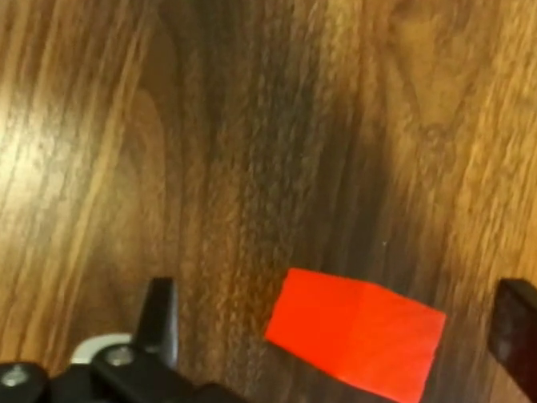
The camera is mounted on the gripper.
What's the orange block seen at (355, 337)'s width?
I'd put it at 0.029 m.

